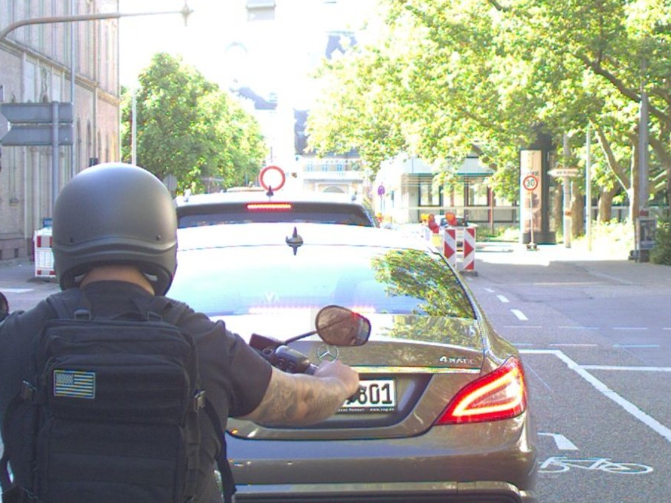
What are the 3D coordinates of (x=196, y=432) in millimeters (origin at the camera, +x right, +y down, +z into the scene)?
(-260, 337, 4859)

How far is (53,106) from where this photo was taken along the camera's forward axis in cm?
6479

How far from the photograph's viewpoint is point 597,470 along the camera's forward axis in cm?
1499

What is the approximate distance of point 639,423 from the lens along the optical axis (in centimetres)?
1834

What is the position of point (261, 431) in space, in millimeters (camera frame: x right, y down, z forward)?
(-150, 361, 5222)

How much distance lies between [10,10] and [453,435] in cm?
5539

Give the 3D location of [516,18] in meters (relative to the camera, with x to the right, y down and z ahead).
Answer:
(5.36, -6.86, 76.58)

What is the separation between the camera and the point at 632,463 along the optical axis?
50.5 feet

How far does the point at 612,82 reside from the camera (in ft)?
245

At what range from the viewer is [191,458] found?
4904 millimetres

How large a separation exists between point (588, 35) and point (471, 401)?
63.4m

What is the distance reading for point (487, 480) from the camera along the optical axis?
9.65 m

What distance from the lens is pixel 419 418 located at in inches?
385

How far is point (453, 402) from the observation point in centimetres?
975

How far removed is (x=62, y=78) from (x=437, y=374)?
65.0 metres
